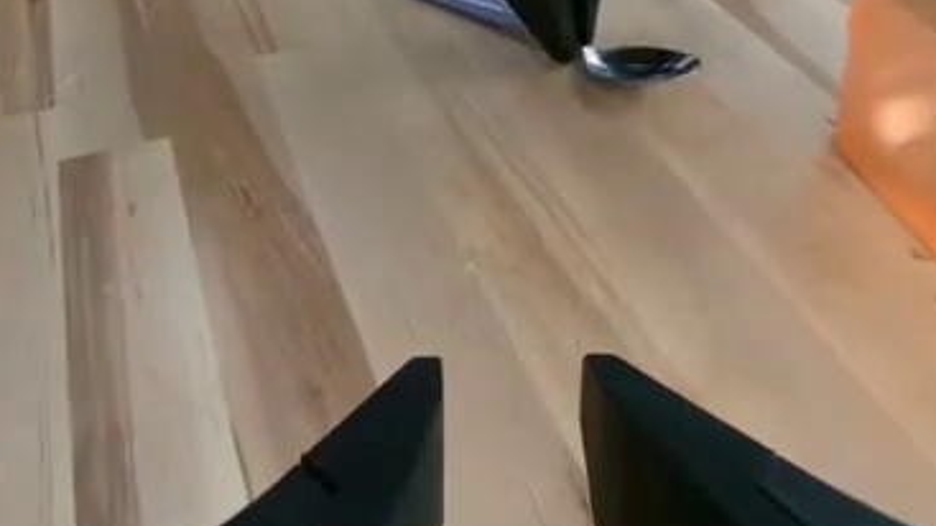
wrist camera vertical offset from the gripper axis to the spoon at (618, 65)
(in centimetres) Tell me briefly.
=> Should be 0.3 cm up.
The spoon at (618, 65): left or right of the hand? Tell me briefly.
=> Right, as far as I can tell.
